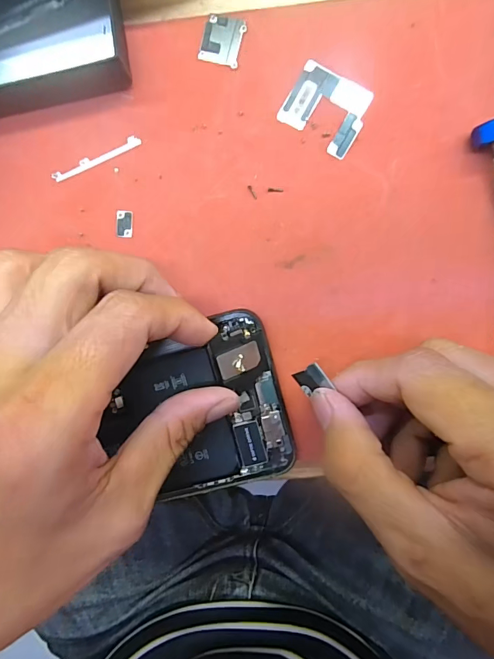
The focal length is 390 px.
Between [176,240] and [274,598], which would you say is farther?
[274,598]

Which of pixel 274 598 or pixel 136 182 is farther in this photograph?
pixel 274 598

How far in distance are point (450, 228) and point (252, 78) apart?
0.105 metres

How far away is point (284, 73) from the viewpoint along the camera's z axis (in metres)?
0.164

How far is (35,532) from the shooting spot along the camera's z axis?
10.5 centimetres

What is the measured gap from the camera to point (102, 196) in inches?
6.96

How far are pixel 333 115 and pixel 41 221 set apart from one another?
0.136 m

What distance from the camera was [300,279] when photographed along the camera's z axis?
174 millimetres

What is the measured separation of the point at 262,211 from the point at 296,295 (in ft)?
0.130

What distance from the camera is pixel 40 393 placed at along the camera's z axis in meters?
0.101

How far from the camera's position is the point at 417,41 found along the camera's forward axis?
15.8 cm

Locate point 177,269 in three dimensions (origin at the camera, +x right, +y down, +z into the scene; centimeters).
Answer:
(-3.1, -2.7, 17.7)

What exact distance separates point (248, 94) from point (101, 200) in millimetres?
79

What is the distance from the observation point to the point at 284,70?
16.4 cm

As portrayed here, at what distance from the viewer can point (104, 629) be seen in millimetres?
336

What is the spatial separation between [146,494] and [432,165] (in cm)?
17.1

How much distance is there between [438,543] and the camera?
0.388 feet

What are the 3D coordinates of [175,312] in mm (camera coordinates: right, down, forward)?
(-25, -6, 136)

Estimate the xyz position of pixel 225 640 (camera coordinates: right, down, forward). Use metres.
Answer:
(-0.016, 0.234, 0.295)

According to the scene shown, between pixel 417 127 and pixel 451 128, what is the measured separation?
0.014m

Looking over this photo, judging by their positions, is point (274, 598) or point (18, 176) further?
point (274, 598)
